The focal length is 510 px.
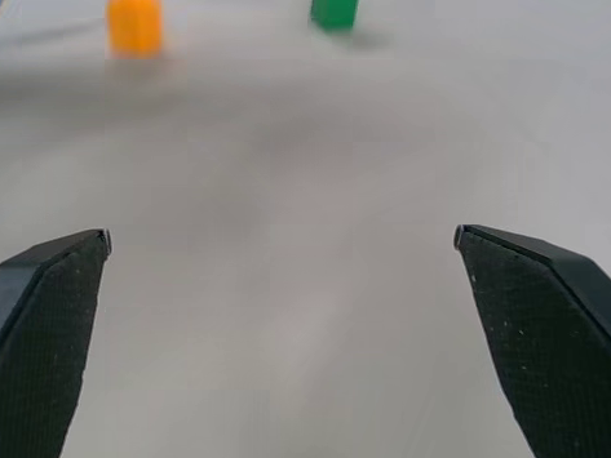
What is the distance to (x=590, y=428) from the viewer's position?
0.227 ft

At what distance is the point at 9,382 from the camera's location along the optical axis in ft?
0.20

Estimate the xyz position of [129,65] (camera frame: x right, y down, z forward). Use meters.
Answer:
(-0.133, -0.125, 0.371)

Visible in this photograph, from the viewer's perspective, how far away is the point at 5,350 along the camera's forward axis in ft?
0.19

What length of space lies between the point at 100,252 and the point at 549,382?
0.08 meters

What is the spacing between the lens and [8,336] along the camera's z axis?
6.0 centimetres

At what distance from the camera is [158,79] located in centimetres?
36.1

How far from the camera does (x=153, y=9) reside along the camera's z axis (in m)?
0.36

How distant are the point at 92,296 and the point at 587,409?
0.260ft

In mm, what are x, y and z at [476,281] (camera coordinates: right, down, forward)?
(32, 10, 101)

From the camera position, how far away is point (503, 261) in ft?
0.30

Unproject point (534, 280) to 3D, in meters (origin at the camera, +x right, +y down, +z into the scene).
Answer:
(0.035, 0.008, 0.081)

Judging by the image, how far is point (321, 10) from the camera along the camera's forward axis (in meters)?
0.45

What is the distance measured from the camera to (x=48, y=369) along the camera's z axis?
0.07 meters
